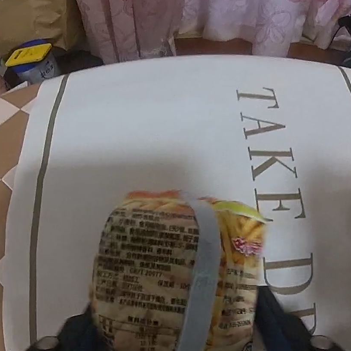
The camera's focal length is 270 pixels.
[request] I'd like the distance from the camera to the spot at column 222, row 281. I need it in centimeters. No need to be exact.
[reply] ~9 centimeters
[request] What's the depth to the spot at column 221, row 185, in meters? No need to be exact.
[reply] ~0.13 meters
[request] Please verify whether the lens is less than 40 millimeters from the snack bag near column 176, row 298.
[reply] nope
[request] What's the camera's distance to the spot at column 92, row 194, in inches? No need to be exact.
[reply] ~5 inches
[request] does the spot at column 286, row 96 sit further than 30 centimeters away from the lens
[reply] nope
